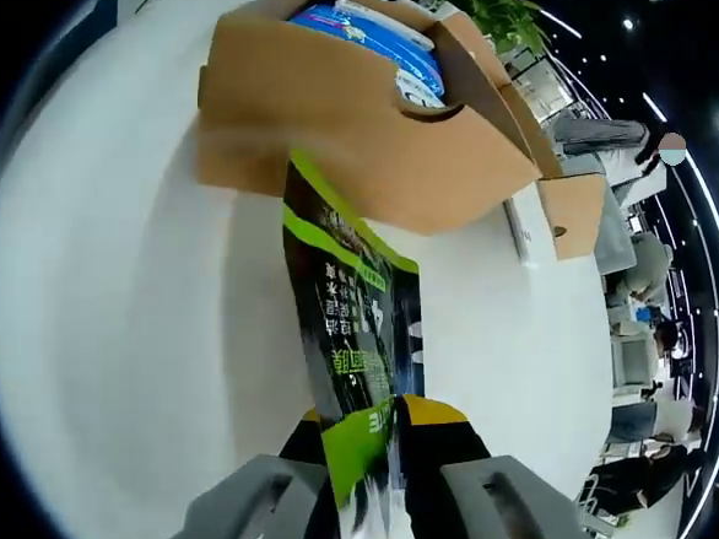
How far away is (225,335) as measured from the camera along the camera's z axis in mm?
121

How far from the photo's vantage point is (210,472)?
8.7 centimetres

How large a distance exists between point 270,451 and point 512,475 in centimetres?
12.1

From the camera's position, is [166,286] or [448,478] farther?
[166,286]

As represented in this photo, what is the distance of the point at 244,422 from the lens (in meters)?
0.109

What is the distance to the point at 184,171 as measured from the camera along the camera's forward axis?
128 mm

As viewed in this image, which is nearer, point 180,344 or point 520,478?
point 520,478

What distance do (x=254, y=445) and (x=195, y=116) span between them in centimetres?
22.0

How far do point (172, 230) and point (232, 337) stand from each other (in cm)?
7.0

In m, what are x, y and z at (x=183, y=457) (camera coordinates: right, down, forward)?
(-0.093, 0.095, 0.083)

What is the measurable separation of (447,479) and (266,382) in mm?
106

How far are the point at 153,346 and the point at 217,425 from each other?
2.04 inches

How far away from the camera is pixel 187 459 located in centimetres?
8.3

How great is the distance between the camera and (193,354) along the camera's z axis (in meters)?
0.107

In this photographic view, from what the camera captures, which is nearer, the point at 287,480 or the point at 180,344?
the point at 287,480

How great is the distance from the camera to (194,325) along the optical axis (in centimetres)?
11.2

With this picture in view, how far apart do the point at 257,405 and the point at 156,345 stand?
63 mm

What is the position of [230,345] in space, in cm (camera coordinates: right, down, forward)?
(-6.9, 3.9, 12.1)

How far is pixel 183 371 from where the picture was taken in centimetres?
10.1

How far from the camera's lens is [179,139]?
0.422ft

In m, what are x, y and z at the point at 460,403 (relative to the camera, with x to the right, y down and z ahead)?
(0.094, 0.124, 0.204)
